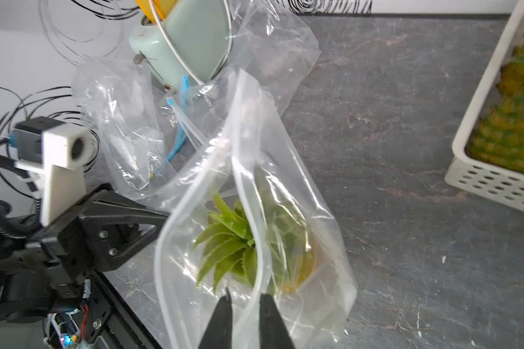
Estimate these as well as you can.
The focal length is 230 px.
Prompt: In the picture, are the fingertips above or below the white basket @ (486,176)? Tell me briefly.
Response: The fingertips appear below the white basket @ (486,176) in the picture.

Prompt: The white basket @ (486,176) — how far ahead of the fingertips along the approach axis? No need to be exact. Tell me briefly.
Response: Looks like 172 mm.

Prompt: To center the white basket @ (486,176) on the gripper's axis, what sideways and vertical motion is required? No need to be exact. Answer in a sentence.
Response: Move 271 mm right and 32 mm down.

